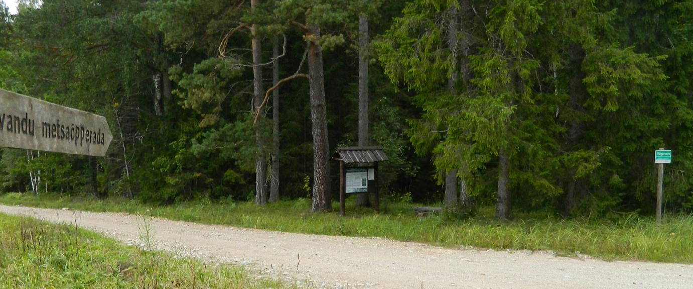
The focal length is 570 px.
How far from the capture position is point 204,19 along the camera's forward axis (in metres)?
18.0

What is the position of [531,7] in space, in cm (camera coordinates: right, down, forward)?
(382, -282, 1214)

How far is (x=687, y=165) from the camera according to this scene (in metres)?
14.6

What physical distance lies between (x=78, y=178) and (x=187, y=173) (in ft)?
30.3

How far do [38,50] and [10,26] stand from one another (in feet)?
4.54

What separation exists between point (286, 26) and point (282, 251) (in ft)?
28.4

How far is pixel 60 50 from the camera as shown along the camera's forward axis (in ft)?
69.1

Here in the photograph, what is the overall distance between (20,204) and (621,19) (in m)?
23.7

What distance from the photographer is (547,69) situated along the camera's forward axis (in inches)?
609

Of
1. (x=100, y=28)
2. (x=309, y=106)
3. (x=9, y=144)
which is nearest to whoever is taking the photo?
(x=9, y=144)

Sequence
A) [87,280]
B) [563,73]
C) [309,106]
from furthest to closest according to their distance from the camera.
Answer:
[309,106], [563,73], [87,280]

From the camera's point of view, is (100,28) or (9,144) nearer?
(9,144)

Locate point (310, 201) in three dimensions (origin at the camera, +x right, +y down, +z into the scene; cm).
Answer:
(-133, 212, 2097)

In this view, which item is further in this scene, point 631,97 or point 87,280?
point 631,97

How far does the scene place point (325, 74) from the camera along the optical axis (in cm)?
2452

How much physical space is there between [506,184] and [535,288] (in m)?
6.63

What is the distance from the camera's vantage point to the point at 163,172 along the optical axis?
74.0 ft

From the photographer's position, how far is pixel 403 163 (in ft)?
76.0

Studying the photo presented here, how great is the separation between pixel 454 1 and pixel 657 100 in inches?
239

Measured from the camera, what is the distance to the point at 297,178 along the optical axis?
24323 mm

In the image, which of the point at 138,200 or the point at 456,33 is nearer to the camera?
the point at 456,33

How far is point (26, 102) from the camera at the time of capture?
2.73 m

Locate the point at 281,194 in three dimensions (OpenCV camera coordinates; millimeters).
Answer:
(-2799, 2142, 24342)
